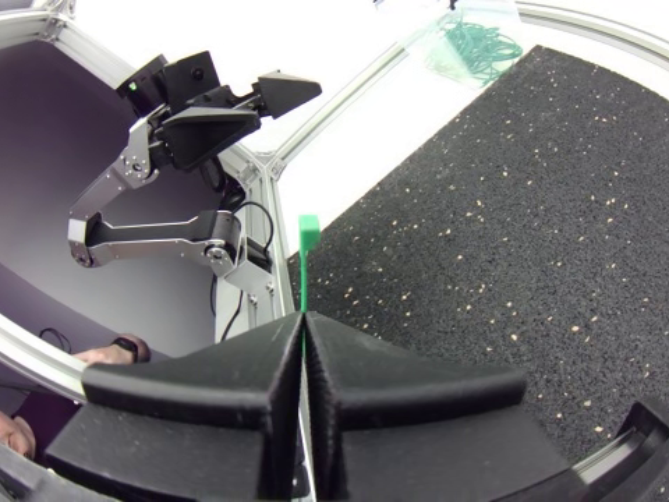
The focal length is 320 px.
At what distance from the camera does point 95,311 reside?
3.664ft

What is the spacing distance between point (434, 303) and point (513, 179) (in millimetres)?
170

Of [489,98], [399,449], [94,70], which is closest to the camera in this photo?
[399,449]

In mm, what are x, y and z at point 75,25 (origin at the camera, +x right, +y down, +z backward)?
(-584, -516, -397)

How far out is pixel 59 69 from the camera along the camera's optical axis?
1.529 meters

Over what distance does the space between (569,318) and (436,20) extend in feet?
1.261

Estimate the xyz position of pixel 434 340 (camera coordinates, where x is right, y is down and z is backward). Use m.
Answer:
(0.101, 0.091, -0.301)

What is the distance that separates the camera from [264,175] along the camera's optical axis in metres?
0.758

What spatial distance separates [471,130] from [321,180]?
1.060ft

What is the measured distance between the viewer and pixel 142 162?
0.309 m

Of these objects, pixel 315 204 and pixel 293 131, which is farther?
pixel 293 131

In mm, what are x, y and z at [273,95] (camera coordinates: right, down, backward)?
(-56, -150, -275)

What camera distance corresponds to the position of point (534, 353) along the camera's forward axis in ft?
0.738

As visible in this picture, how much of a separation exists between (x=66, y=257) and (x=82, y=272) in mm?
117

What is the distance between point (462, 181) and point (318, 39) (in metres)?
0.533

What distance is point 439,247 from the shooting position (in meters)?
0.352

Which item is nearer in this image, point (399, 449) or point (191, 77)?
point (399, 449)

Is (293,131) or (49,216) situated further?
(49,216)

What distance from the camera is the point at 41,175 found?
3.709 ft

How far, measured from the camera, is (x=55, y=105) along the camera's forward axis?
4.557 ft

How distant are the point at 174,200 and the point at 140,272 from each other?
2.427 feet

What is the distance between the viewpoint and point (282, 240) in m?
0.592

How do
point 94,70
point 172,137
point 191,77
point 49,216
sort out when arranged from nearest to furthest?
point 172,137 → point 191,77 → point 94,70 → point 49,216
